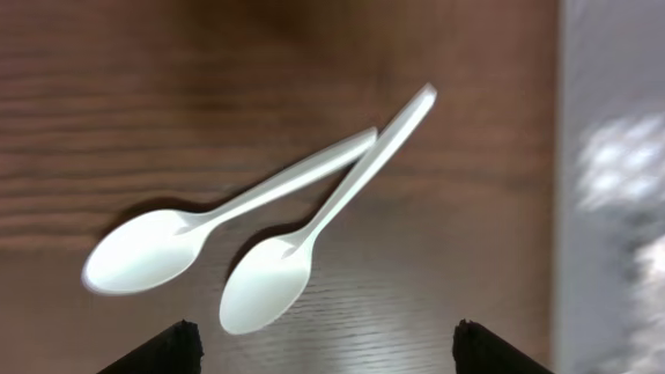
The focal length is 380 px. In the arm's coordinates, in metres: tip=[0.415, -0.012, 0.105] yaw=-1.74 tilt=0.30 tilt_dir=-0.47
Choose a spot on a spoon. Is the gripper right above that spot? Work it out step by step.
Spoon: at (265, 287)
Spot straight below the gripper: (300, 237)
Error right in the picture ≈ -0.019 m
Error up in the picture ≈ -0.028 m
Picture right, in the arm's axes = (cos(yaw), sin(yaw)) = (cos(-1.74), sin(-1.74)) = (-0.168, -0.986)
Picture up, in the arm's axes = (-sin(yaw), cos(yaw)) = (0.986, -0.168)
Move = error right * picture right + error up * picture up = -0.019 * (-0.168, -0.986) + (-0.028) * (0.986, -0.168) = (-0.024, 0.023) m
New position = tip + move = (0.415, -0.012) + (-0.024, 0.023) = (0.391, 0.011) m
Distance to move = sqrt((-0.024)^2 + 0.023^2) = 0.033 m
Lined up (within 0.02 m)? 0.033 >= 0.02, so no
